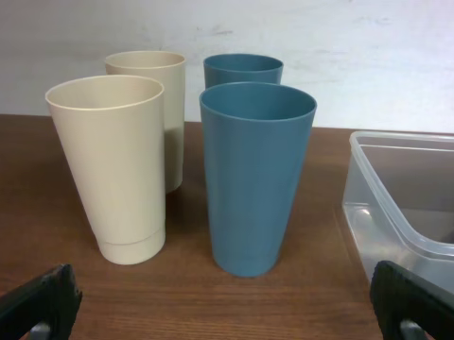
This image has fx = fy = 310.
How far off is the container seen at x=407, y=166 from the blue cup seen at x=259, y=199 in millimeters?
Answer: 228 mm.
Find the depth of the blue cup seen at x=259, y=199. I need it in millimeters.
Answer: 239 mm.
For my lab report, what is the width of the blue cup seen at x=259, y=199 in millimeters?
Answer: 75 mm.
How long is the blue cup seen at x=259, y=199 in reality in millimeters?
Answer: 179 mm.
